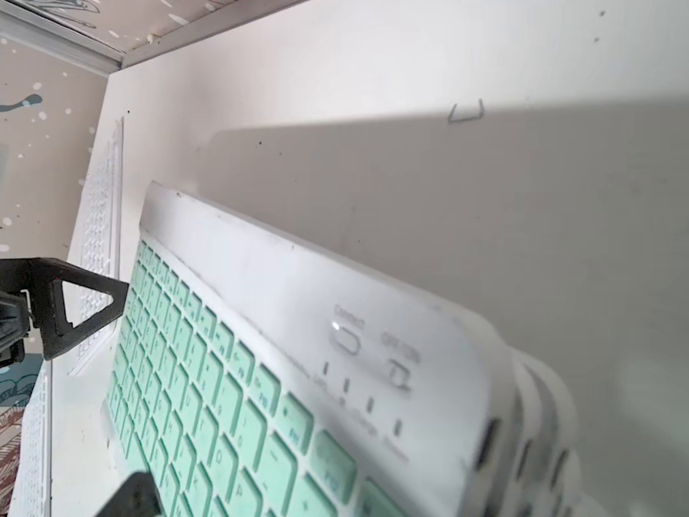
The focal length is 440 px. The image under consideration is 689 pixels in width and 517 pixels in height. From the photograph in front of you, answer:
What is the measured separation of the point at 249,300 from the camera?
5.17 inches

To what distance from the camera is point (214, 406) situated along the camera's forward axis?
13.6 cm

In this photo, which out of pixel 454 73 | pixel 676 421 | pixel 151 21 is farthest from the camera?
pixel 151 21

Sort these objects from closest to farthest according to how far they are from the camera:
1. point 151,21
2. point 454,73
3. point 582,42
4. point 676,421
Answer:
point 676,421 < point 582,42 < point 454,73 < point 151,21

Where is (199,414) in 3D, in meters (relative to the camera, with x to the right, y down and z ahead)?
(-0.049, 0.049, 0.144)

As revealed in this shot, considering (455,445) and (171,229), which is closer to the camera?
(455,445)

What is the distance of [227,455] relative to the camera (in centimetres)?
12.2

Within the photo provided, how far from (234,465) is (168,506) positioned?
0.166 ft

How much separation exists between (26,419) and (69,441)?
24.8 cm

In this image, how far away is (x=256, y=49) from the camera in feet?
0.879

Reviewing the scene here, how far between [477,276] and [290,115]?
0.134m

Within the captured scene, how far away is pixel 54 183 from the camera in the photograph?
0.631 metres

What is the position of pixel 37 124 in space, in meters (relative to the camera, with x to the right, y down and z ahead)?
(-0.462, -0.187, 0.599)

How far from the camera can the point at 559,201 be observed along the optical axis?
0.126m

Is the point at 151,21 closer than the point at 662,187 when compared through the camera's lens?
No

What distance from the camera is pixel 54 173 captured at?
2.060ft

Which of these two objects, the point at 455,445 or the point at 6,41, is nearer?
the point at 455,445

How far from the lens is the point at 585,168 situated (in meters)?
0.123

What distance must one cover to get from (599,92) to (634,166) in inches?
0.85

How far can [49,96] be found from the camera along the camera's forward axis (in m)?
0.600

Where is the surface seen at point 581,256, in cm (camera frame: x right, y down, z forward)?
(5.9, -0.1, 12.0)

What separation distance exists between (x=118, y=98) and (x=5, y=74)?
20.4 centimetres

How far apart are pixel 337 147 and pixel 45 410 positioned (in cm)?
55.7
